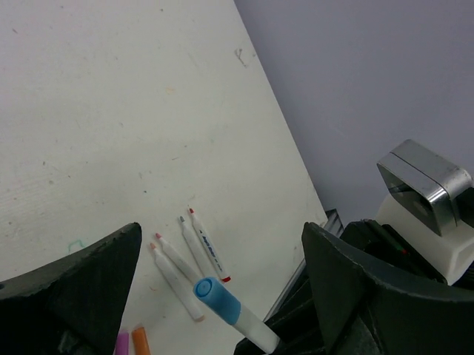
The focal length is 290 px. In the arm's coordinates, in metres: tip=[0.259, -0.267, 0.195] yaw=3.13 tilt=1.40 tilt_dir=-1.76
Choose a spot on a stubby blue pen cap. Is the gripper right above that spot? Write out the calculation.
Stubby blue pen cap: pixel (209, 290)
Spot straight below the gripper: (78, 271)
Offset right in the image ≈ -0.006 m (measured parallel to the ground, though from here the point appears right of the landing spot)
Offset up in the image ≈ -0.031 m
Image right, in the arm's axes = (cos(yaw), sin(yaw)) = (cos(3.13), sin(3.13)) = (-1.000, 0.012)
Image up, in the arm's axes = (-sin(yaw), cos(yaw)) = (-0.012, -1.000)
Move = offset right × image right + offset up × image up = -0.006 × (-1.000, 0.012) + (-0.031) × (-0.012, -1.000) = (0.006, 0.031) m
Target = tip + move = (0.259, -0.267) + (0.006, 0.031) = (0.265, -0.236) m
Distance to move = √(0.006² + 0.031²) = 0.032 m
Lined up (within 0.02 m)? 0.032 ≥ 0.02, so no
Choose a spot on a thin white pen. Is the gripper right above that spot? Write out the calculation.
Thin white pen: pixel (170, 251)
Spot straight below the gripper: (78, 271)
Offset right in the image ≈ 0.094 m
Offset up in the image ≈ 0.035 m
Image right, in the arm's axes = (cos(yaw), sin(yaw)) = (cos(3.13), sin(3.13)) = (-1.000, 0.012)
Image up, in the arm's axes = (-sin(yaw), cos(yaw)) = (-0.012, -1.000)
Move = offset right × image right + offset up × image up = 0.094 × (-1.000, 0.012) + 0.035 × (-0.012, -1.000) = (-0.094, -0.034) m
Target = tip + move = (0.259, -0.267) + (-0.094, -0.034) = (0.165, -0.301) m
Distance to move = √((-0.094)² + (-0.034)²) = 0.100 m
Lined up (within 0.02 m)? 0.100 ≥ 0.02, so no
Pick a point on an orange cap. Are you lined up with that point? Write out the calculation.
Orange cap: pixel (138, 336)
Spot straight below the gripper: (78, 271)
Offset right in the image ≈ 0.068 m
Offset up in the image ≈ -0.053 m
Image right, in the arm's axes = (cos(yaw), sin(yaw)) = (cos(3.13), sin(3.13)) = (-1.000, 0.012)
Image up, in the arm's axes = (-sin(yaw), cos(yaw)) = (-0.012, -1.000)
Move = offset right × image right + offset up × image up = 0.068 × (-1.000, 0.012) + (-0.053) × (-0.012, -1.000) = (-0.067, 0.054) m
Target = tip + move = (0.259, -0.267) + (-0.067, 0.054) = (0.192, -0.213) m
Distance to move = √((-0.067)² + 0.054²) = 0.086 m
Lined up (within 0.02 m)? 0.086 ≥ 0.02, so no
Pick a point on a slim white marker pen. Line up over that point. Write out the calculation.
Slim white marker pen: pixel (208, 244)
Spot straight below the gripper: (78, 271)
Offset right in the image ≈ 0.153 m
Offset up in the image ≈ 0.056 m
Image right, in the arm's axes = (cos(yaw), sin(yaw)) = (cos(3.13), sin(3.13)) = (-1.000, 0.012)
Image up, in the arm's axes = (-sin(yaw), cos(yaw)) = (-0.012, -1.000)
Move = offset right × image right + offset up × image up = 0.153 × (-1.000, 0.012) + 0.056 × (-0.012, -1.000) = (-0.154, -0.054) m
Target = tip + move = (0.259, -0.267) + (-0.154, -0.054) = (0.105, -0.321) m
Distance to move = √((-0.154)² + (-0.054)²) = 0.163 m
Lined up already (within 0.02 m)? 0.163 ≥ 0.02, so no
